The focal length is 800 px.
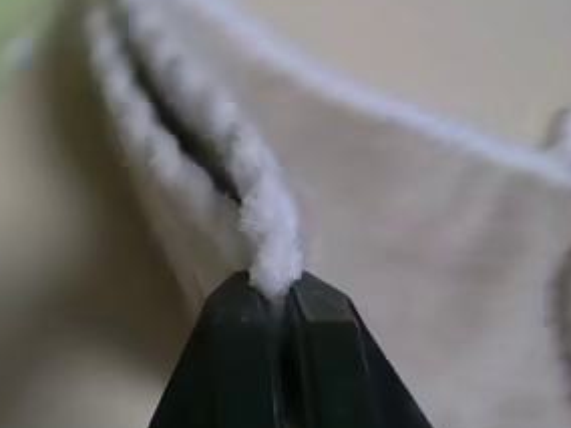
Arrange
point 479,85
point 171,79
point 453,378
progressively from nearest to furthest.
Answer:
point 171,79
point 453,378
point 479,85

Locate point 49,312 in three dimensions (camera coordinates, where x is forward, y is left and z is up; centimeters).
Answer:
(17.9, 5.5, -2.3)

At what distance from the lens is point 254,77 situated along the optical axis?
0.177 metres

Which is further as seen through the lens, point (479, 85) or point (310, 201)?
point (479, 85)

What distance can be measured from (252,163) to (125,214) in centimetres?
7.5

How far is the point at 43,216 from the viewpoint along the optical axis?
0.183 m

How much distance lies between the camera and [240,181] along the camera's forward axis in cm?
13.1

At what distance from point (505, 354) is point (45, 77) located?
0.466ft

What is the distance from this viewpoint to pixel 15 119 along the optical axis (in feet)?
0.596

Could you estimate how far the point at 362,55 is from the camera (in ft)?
0.886

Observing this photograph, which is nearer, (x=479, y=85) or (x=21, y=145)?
(x=21, y=145)

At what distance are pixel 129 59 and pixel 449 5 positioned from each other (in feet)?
0.666

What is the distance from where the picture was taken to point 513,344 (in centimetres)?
22.5

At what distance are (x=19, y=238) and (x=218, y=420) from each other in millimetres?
110

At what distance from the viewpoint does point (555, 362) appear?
237 millimetres

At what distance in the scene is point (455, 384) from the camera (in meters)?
0.212

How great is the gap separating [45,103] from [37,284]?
4.4 cm

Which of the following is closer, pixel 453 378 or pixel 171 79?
pixel 171 79

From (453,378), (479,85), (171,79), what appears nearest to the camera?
(171,79)

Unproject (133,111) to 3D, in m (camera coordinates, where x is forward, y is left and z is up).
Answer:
(0.143, 0.028, 0.019)

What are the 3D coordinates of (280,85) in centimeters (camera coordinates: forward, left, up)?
(18.2, 0.2, 2.9)

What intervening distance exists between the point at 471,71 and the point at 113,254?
17.8cm

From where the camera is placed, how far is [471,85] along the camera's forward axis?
31.1cm
